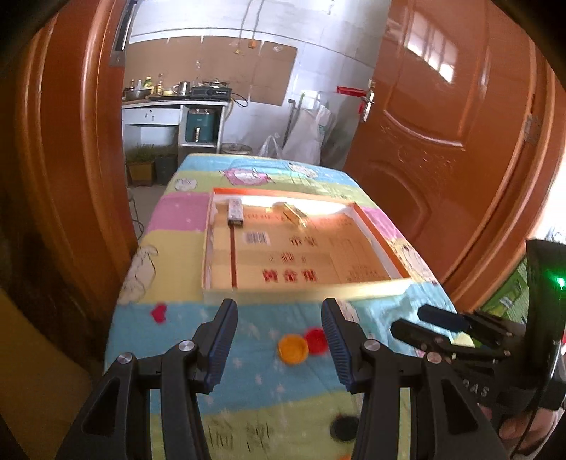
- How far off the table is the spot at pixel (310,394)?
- 0.0 cm
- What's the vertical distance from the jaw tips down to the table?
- 10.4 cm
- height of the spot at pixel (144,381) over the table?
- 12.4 cm
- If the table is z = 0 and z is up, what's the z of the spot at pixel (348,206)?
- 2.3 cm
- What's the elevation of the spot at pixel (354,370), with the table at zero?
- 14.2 cm
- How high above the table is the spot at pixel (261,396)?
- 0.0 cm
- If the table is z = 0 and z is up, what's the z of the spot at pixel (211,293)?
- 2.7 cm
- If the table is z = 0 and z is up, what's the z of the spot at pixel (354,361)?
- 14.2 cm
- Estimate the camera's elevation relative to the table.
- 21.2 cm
